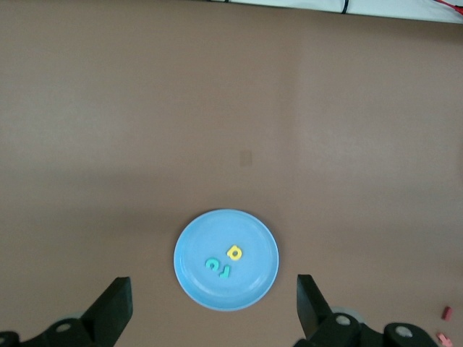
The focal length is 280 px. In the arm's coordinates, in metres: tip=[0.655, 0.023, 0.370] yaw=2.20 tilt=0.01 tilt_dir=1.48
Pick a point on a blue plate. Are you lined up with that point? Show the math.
Blue plate: at (226, 254)
Where the gripper would land: (227, 190)
Gap right in the image ≈ -0.006 m
Gap up in the image ≈ -0.127 m
Image right, in the arm's axes = (cos(yaw), sin(yaw)) = (cos(2.20), sin(2.20)) = (-0.589, 0.808)
Image up, in the arm's axes = (-sin(yaw), cos(yaw)) = (-0.808, -0.589)
Move = gap right · image right + gap up · image up = -0.006 · (-0.589, 0.808) + (-0.127) · (-0.808, -0.589) = (0.106, 0.070) m
Goal = tip + move = (0.655, 0.023) + (0.106, 0.070) = (0.761, 0.093) m
Length of the move = √(0.106² + 0.070²) = 0.127 m
Lined up (within 0.02 m)? 0.127 ≥ 0.02, so no
